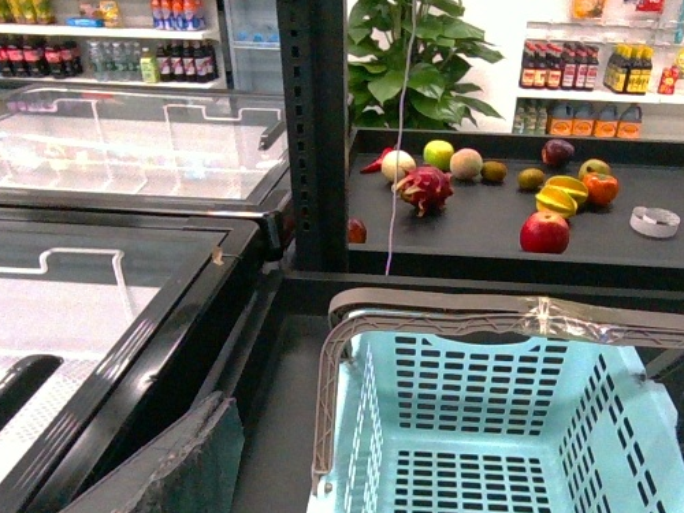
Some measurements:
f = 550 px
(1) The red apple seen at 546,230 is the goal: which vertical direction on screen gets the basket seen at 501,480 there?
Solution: up
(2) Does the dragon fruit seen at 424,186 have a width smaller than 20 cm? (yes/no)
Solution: Yes
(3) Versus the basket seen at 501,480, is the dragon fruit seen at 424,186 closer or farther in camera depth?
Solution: farther
